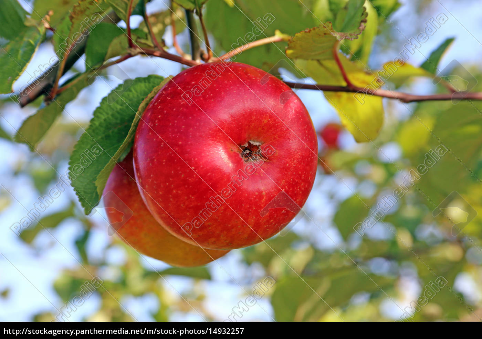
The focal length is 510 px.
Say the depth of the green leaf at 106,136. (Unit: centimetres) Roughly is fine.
Roughly 20 centimetres from the viewpoint.
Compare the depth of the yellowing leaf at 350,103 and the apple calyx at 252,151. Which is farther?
I think the yellowing leaf.
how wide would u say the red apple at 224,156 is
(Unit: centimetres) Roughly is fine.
About 7 centimetres across.
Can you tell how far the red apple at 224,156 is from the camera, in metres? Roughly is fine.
That's 0.18 metres.
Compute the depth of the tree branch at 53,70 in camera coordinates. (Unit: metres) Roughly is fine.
About 0.23 metres.
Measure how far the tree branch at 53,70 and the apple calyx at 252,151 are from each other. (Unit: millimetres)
Roughly 100 millimetres in a straight line.
